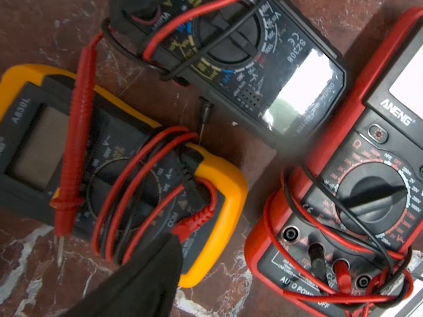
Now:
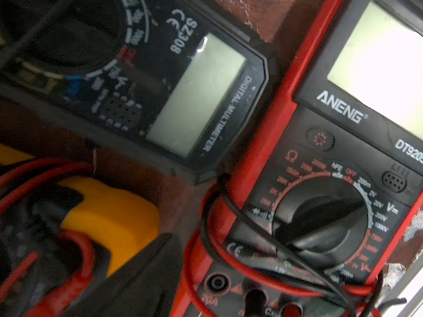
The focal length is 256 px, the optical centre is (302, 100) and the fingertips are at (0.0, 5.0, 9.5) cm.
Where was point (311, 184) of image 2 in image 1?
[368, 167]
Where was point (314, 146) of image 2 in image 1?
[373, 139]
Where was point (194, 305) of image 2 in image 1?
[273, 246]
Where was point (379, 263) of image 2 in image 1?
[411, 237]
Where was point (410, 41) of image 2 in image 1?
out of view
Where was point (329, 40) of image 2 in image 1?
[394, 65]
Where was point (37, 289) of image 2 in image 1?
[173, 216]
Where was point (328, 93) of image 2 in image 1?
[388, 101]
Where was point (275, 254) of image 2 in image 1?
[334, 218]
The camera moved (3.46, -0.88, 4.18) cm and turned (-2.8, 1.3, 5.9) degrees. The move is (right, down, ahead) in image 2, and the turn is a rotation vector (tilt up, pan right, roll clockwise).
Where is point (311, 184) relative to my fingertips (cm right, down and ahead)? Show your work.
Match in image 1: (368, 167)
Lens distortion: small
With the camera's turn undone = (368, 167) rotated by (2.8, -1.3, -5.9) degrees = (367, 147)
Parallax in x = 367 - 311 = 56 px
Pixels from centre = 367 - 302 = 65 px
Depth = (focal length * move right - pixels from centre * move ahead) / parallax = (256 * 3.46 - 65 * 4.18) / 56 = (885.76 - 271.7) / 56 = 614.06 / 56 = 11.0 cm
Right of the camera ≈ 0.4 cm
Down from the camera ≈ 3.4 cm
Offset = (right, down, depth) - fingertips = (0.4, 3.4, 11.0) - (0.0, 5.0, 9.5) = (0.4, -1.6, 1.5) cm
Would closing now pinch that exact spot? no
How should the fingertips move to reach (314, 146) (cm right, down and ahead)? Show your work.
Match in image 1: (373, 139)
Lens distortion: small
With the camera's turn undone = (373, 139) rotated by (2.8, -1.3, -5.9) degrees = (369, 119)
Parallax in x = 369 - 314 = 55 px
Pixels from centre = 369 - 302 = 67 px
Depth = (focal length * move right - pixels from centre * move ahead) / parallax = (256 * 3.46 - 67 * 4.18) / 55 = (885.76 - 280.06) / 55 = 605.7 / 55 = 11.0 cm
Right of the camera ≈ 0.5 cm
Down from the camera ≈ 1.8 cm
Offset = (right, down, depth) - fingertips = (0.5, 1.8, 11.0) - (0.0, 5.0, 9.5) = (0.5, -3.2, 1.5) cm
Would closing now pinch that exact spot? no
